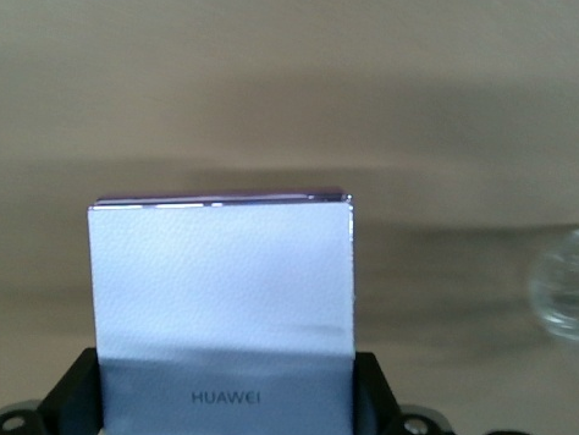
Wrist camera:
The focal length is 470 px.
the spot at pixel 214,430 depth estimate = 0.140 meters.
the spot at pixel 299,105 depth estimate = 0.205 meters.
camera distance the spot at pixel 462,155 minus the spot at pixel 104,315 = 0.083 meters.
farthest of the spot at pixel 155,20 and the spot at pixel 276,247 = The spot at pixel 155,20.
range the spot at pixel 139,427 to the phone at pixel 224,306 = 0.045 meters.
distance from the spot at pixel 155,20 to the spot at pixel 462,155 = 0.147 meters.
